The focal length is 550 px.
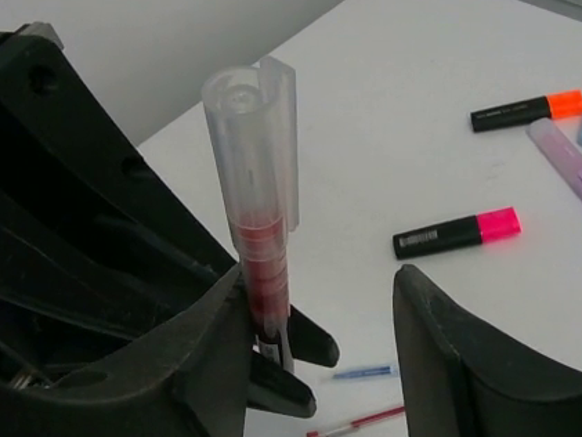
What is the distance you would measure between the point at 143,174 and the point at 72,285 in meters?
0.04

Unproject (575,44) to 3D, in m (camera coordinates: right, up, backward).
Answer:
(0.305, 0.186, -0.550)

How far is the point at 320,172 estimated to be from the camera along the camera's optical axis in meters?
0.55

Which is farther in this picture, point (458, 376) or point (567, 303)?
point (567, 303)

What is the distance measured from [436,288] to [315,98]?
1.722 ft

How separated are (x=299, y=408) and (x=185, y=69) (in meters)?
0.66

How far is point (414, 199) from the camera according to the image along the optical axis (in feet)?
1.63

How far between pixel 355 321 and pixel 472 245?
116 mm

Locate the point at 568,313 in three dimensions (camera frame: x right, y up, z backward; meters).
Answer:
(0.206, -0.071, -0.391)

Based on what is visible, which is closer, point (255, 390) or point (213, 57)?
point (255, 390)

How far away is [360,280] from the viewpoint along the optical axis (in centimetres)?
46.4

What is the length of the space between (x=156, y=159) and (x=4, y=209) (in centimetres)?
52.2

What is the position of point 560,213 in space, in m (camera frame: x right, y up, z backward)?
(0.227, 0.004, -0.440)

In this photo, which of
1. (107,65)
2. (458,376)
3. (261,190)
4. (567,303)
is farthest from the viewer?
(107,65)

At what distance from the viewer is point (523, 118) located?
0.50 m

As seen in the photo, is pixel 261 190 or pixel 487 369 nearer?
pixel 487 369

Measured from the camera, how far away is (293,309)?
0.536ft

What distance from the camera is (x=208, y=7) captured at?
0.72 meters

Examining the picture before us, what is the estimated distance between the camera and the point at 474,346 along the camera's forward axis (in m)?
0.09

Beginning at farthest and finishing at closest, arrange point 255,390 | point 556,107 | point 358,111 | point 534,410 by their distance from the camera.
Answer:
1. point 358,111
2. point 556,107
3. point 255,390
4. point 534,410

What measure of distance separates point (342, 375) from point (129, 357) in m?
0.35

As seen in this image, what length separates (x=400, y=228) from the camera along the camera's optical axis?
1.582ft

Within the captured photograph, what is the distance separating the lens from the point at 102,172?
0.15 meters
